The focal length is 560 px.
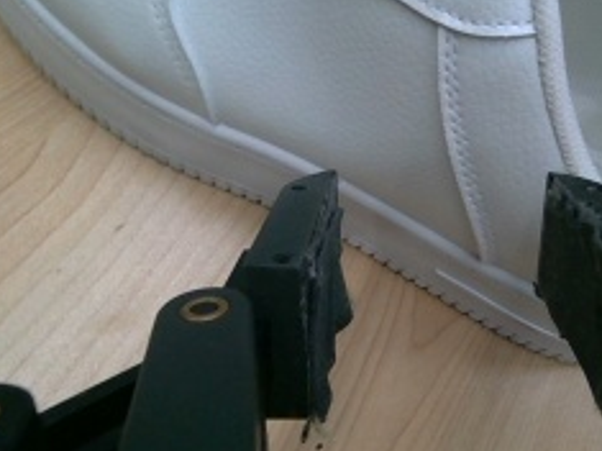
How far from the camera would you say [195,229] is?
177 millimetres

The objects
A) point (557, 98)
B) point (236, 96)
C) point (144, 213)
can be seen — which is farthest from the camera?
point (144, 213)

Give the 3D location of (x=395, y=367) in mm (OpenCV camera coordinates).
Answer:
(29, 43, 169)

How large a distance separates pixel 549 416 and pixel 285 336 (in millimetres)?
130

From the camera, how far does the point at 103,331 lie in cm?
16.2

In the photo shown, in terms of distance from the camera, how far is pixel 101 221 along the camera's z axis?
17.4 cm

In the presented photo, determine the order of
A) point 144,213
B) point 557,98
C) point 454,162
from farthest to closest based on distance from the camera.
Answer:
point 144,213 > point 454,162 > point 557,98

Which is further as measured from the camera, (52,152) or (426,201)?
(52,152)

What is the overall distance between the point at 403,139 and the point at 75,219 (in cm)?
10.0

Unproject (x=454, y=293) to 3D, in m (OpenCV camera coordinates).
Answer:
(0.048, 0.021, 0.168)

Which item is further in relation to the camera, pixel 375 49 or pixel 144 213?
pixel 144 213

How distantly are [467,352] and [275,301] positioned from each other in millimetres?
116

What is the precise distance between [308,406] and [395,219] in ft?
0.25

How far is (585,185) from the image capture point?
90 mm

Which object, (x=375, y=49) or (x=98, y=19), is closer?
(x=375, y=49)

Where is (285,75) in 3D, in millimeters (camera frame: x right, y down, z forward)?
(-3, -38, 142)

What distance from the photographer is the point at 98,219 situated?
174 mm

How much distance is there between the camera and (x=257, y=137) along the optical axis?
6.10 inches

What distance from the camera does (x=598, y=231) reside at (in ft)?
0.26

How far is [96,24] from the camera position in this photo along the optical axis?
154 mm

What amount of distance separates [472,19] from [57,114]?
13.4 centimetres

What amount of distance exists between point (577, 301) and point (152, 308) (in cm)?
11.8

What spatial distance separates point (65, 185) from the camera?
177mm
